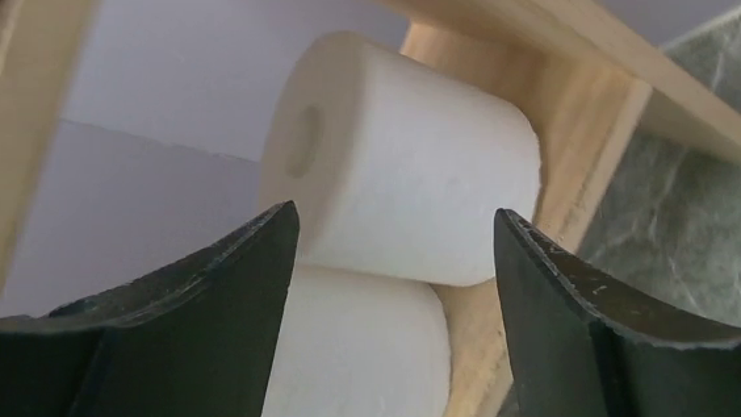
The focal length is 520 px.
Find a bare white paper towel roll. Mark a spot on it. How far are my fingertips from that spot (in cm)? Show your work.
Where the fingertips would meet: at (394, 217), depth ≈ 14.9 cm
Bare white paper towel roll: at (397, 159), depth ≈ 20.7 cm
Forward = object depth - fingertip depth = 20.7 - 14.9 = 5.8 cm
Right of the fingertips ≈ -0.1 cm
Down from the fingertips ≈ -1.6 cm
Straight-line distance = sqrt(forward^2 + right^2 + down^2) = sqrt(5.8^2 + (-0.1)^2 + (-1.6)^2) = 6.0 cm
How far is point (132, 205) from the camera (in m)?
0.552
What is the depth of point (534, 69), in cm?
27.9
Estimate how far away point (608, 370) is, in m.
0.064
